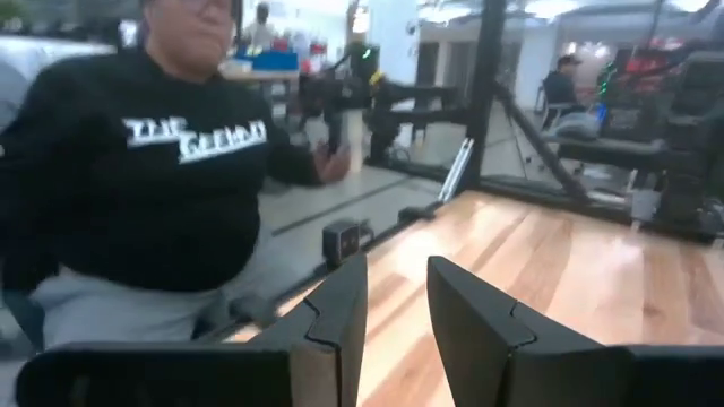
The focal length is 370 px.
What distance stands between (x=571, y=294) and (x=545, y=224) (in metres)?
0.217

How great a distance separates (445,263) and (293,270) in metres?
0.380

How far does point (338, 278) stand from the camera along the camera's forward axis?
0.087 meters

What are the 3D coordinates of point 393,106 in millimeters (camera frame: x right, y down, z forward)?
(72, -239, 889)

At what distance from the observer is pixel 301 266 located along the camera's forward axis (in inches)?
18.27

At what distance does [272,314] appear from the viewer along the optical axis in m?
0.370

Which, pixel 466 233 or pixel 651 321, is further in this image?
pixel 466 233

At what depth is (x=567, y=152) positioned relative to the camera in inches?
43.36

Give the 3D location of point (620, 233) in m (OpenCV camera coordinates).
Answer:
(0.426, 0.046, 0.604)

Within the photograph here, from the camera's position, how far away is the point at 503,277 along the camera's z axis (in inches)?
18.31

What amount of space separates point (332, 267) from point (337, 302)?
0.401 m

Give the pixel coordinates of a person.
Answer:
(147, 193)

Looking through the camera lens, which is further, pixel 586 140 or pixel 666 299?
pixel 586 140

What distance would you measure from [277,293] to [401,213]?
0.978ft

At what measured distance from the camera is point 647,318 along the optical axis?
0.398m

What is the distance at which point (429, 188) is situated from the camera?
31.18 inches

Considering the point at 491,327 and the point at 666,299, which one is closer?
the point at 491,327

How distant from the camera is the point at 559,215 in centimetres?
66.9
